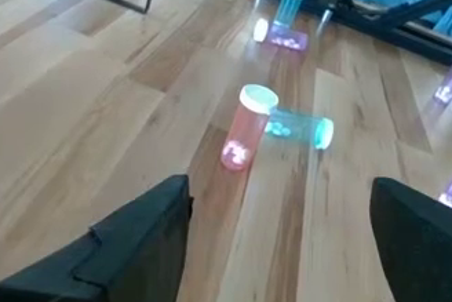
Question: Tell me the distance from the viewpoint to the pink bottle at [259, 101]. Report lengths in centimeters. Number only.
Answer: 30.2

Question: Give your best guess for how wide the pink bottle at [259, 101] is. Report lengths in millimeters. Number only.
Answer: 23

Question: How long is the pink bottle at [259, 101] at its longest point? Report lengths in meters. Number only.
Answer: 0.066

